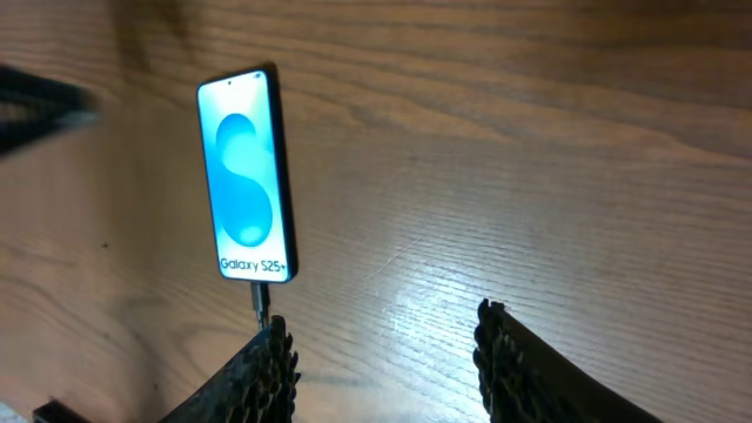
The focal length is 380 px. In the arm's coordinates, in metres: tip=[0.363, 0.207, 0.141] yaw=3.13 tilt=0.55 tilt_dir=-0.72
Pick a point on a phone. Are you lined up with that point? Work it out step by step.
Phone: at (239, 95)
Going straight down, the gripper lands at: (476, 250)
Gap right in the picture: about -0.170 m
Gap up in the picture: about 0.102 m
Picture right, in the arm's axes = (cos(yaw), sin(yaw)) = (cos(3.13), sin(3.13)) = (-1.000, 0.012)
Picture up, in the arm's axes = (-sin(yaw), cos(yaw)) = (-0.012, -1.000)
Move = gap right * picture right + gap up * picture up = -0.170 * (-1.000, 0.012) + 0.102 * (-0.012, -1.000) = (0.169, -0.104) m
Goal = tip + move = (0.363, 0.207) + (0.169, -0.104) = (0.532, 0.103) m
Distance to move = sqrt(0.169^2 + (-0.104)^2) = 0.198 m
Lined up (within 0.02 m)? 0.198 >= 0.02, so no
